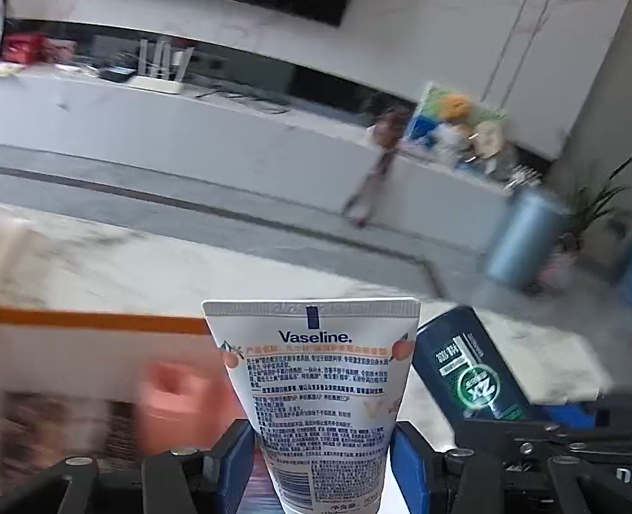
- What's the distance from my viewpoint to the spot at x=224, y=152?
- 5.9 ft
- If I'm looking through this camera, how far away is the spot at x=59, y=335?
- 1.1 ft
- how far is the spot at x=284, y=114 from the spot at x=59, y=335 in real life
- 5.3 ft
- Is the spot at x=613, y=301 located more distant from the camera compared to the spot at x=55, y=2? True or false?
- true
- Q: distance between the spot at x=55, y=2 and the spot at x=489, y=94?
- 6.3 ft
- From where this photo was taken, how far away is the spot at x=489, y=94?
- 6.4 ft
